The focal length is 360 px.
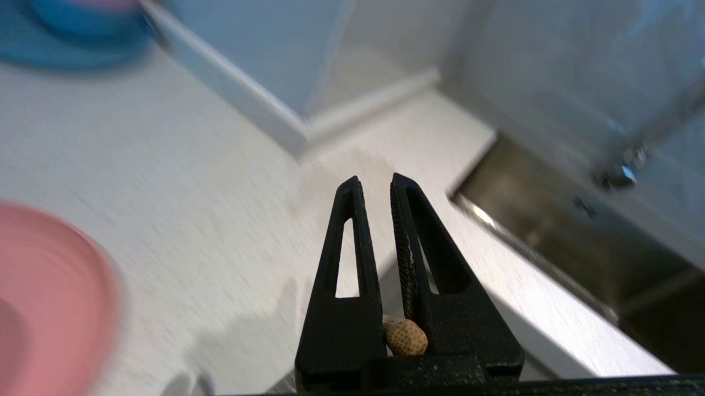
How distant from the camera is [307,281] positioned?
1.060 ft
